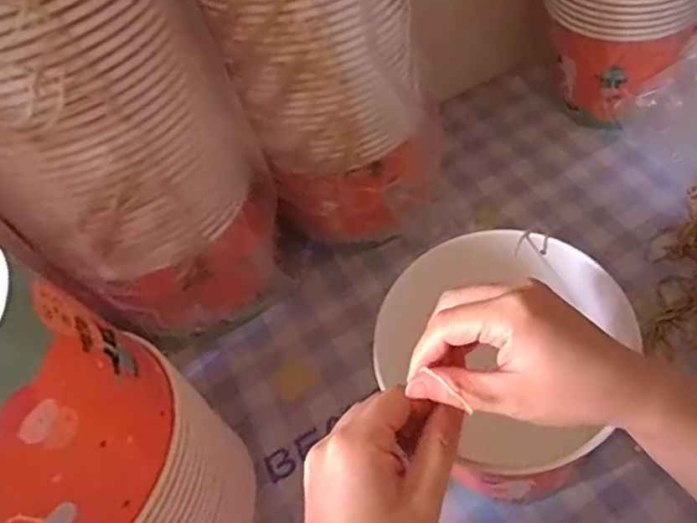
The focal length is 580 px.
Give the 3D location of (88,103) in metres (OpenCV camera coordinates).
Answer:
(-0.142, -0.090, 0.348)

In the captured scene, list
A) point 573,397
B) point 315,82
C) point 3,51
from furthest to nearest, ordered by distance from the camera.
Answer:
point 315,82 → point 3,51 → point 573,397

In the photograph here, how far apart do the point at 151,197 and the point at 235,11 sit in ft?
0.441

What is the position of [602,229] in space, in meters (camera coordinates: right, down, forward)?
(0.258, -0.032, 0.559)

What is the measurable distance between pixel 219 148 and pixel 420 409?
25.0 centimetres

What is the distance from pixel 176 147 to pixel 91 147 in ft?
0.184

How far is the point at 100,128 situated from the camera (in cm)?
36.9

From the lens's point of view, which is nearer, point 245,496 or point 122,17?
point 122,17

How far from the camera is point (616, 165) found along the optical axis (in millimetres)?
588

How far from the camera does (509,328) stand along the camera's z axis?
0.879ft

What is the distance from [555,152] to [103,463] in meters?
0.513

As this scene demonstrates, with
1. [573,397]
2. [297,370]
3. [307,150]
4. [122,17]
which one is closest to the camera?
[573,397]

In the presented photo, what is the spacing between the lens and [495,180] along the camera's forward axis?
2.053ft

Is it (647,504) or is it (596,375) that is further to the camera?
(647,504)

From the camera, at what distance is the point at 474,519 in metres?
0.436

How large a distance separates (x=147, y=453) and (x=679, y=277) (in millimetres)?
445

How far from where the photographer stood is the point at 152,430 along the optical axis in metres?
0.364

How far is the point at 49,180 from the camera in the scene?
0.378 metres

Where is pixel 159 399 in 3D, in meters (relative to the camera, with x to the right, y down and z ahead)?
(-0.106, 0.078, 0.379)

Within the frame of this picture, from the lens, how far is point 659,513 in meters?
0.412

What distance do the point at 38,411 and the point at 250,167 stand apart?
22.8cm

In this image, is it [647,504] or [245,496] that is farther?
[245,496]

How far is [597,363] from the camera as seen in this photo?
269 mm
